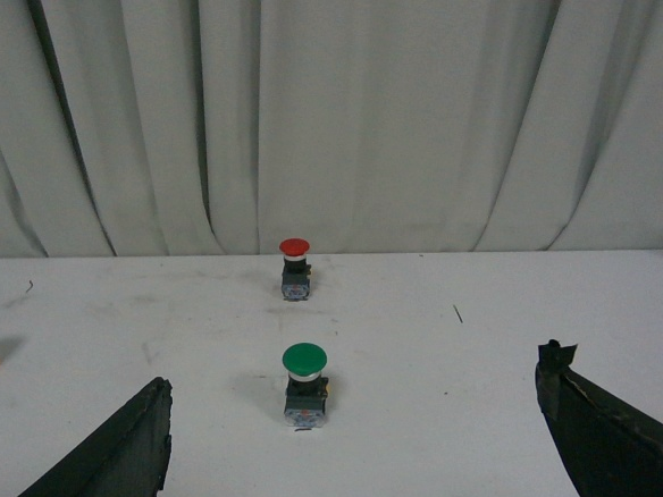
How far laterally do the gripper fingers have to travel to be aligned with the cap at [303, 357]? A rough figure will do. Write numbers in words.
left six millimetres
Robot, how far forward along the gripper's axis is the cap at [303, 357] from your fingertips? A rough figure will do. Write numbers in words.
two hundred twenty-seven millimetres
